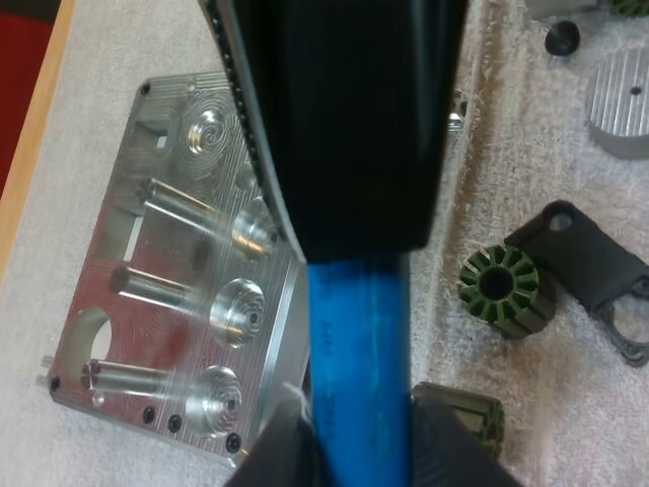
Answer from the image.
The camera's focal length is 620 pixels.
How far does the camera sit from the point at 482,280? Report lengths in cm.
About 29.9cm.
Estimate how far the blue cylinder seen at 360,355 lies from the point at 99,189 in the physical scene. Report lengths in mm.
About 507mm.
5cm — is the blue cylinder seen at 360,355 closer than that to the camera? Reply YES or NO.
NO.
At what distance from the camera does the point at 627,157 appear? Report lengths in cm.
About 31.6cm.
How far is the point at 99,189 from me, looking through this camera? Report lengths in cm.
About 53.7cm.
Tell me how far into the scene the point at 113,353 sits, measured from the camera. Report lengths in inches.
About 15.3in.
